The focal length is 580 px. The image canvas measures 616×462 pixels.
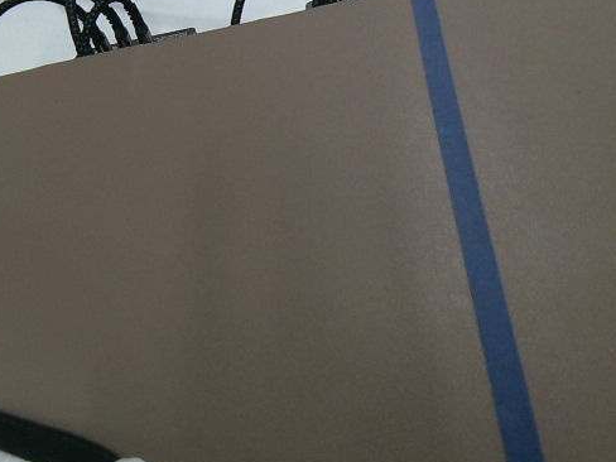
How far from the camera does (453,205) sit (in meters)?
0.210

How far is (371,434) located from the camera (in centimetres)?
17.9

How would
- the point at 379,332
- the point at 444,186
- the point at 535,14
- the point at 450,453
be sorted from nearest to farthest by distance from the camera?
the point at 450,453
the point at 379,332
the point at 444,186
the point at 535,14

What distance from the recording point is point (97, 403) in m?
0.202

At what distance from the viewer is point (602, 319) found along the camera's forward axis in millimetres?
182

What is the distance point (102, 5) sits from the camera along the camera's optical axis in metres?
0.339

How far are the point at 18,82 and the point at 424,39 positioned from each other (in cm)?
20.3

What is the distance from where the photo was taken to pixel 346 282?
0.670 ft

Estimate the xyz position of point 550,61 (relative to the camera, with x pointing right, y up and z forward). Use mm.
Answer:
(96, 67, 231)

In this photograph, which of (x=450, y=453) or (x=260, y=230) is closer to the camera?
(x=450, y=453)

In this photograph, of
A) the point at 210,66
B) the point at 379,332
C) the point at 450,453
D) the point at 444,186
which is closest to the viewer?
the point at 450,453

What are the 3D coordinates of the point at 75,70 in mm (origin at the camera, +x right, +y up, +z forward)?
(-117, 81, 287)

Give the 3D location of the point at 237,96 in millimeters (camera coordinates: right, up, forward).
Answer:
(-31, 60, 256)

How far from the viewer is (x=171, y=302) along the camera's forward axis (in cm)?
21.4

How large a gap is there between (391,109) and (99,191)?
0.421 ft

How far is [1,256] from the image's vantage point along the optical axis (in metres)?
0.241

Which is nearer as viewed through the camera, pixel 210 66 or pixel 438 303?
pixel 438 303

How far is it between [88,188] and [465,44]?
171 millimetres

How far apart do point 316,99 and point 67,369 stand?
5.67 inches

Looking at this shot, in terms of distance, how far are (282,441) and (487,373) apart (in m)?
0.066

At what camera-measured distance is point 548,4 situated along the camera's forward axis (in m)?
0.245

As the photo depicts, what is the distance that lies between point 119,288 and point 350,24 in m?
0.153

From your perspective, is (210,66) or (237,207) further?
(210,66)
